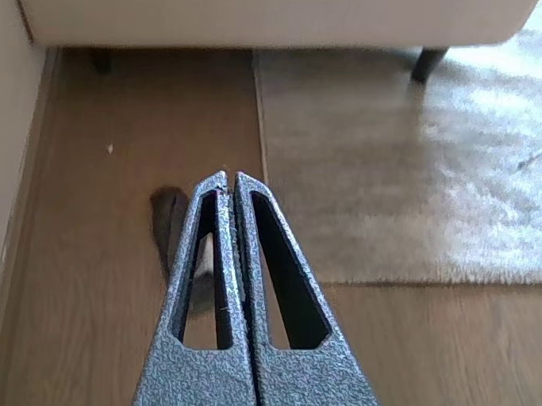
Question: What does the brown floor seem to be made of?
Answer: Wood or wood-look laminate

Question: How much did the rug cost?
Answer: I can't tell the rug's price from the photo.

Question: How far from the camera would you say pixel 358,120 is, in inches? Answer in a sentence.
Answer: Along the camera's viewing axis, pixel 358,120 is 41.1 in out.

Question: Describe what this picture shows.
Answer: A closed grey gripper points over a brown wood-look floor with a dark item lying on it, next to a light rug and beneath the edge of a pale piece of furniture with dark legs.

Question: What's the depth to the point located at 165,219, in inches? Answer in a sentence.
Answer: The distance between the lens and the point located at 165,219 is 33.0 in.

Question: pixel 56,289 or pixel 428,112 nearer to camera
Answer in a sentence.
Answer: Depth-wise, of pixel 56,289 and pixel 428,112, the nearer is pixel 56,289.

